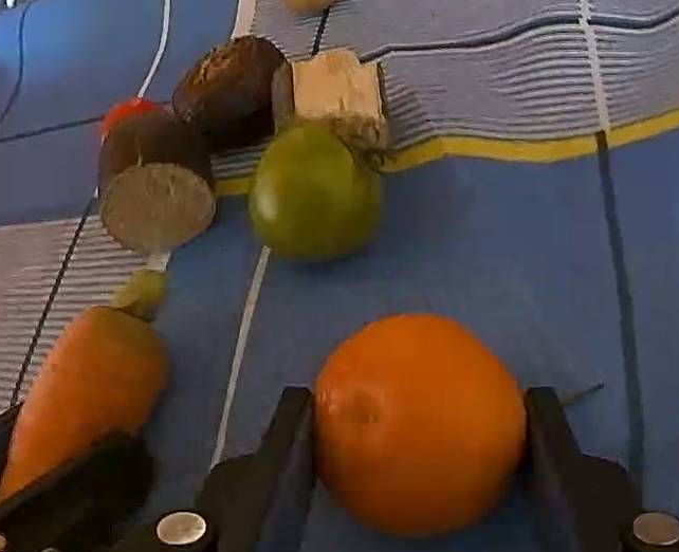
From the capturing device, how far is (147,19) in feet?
0.88

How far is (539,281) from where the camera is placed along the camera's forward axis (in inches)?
5.58

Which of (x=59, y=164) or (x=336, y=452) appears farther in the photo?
(x=59, y=164)

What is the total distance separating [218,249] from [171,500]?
73 mm

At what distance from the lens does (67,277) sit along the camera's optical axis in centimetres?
20.4

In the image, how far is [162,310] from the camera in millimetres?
181

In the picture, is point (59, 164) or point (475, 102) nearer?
point (475, 102)

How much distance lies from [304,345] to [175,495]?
0.05 metres

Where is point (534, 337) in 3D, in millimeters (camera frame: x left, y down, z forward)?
(-41, 14, 135)

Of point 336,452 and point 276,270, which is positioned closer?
point 336,452

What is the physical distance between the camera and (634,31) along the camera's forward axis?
16.7 cm

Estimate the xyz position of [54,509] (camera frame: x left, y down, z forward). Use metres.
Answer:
(0.061, 0.050, 0.123)

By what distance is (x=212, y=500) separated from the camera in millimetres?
88

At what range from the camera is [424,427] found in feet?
0.33

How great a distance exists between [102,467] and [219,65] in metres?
0.13

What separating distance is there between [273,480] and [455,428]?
0.097ft

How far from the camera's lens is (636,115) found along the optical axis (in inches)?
6.02
